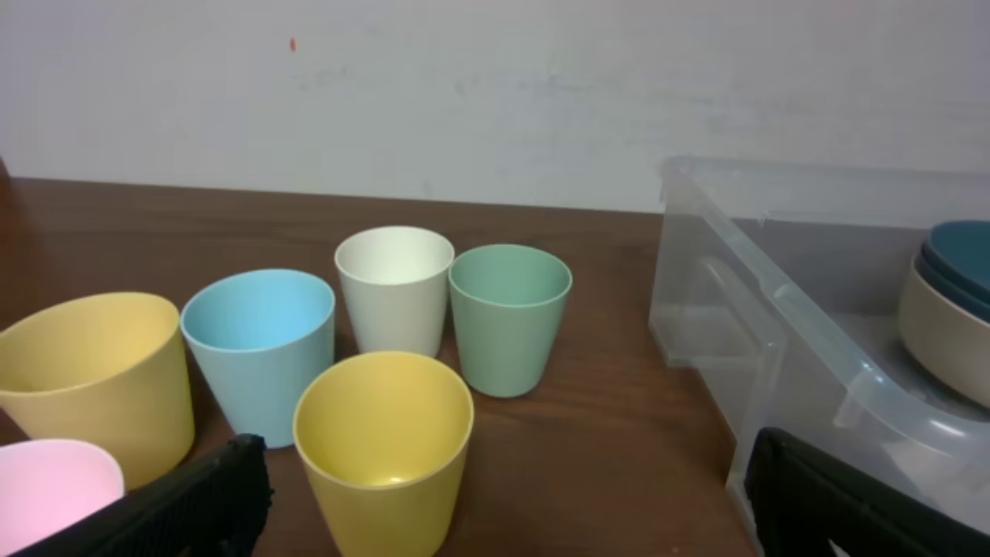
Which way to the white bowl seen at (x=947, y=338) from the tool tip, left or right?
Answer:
Right, as far as I can tell.
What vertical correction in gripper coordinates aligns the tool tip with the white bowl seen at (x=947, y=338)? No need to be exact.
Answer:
The gripper should go 4 in down.
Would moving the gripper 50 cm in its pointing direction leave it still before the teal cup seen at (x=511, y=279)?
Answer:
No
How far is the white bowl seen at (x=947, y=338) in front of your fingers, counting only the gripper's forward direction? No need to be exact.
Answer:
I'd say 8 in.
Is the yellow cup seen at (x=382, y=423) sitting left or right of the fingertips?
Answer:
My answer: left.
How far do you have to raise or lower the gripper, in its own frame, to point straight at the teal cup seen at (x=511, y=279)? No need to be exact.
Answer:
Shift 3 in down.
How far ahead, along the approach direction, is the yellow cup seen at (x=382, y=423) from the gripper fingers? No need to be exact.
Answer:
It's 5 in.
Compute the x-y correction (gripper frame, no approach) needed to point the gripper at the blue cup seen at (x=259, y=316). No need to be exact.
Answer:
You'd move 6 in left and 3 in down.
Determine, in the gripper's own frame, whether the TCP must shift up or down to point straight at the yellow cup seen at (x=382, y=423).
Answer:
Move down.
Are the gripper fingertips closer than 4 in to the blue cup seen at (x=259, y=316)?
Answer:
No
